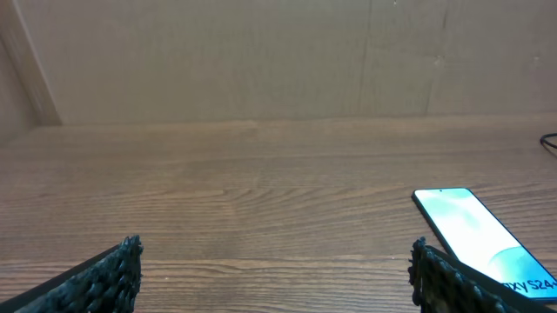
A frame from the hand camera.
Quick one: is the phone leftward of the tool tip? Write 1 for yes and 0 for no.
0
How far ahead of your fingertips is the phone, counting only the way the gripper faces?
6.3in from the fingertips.
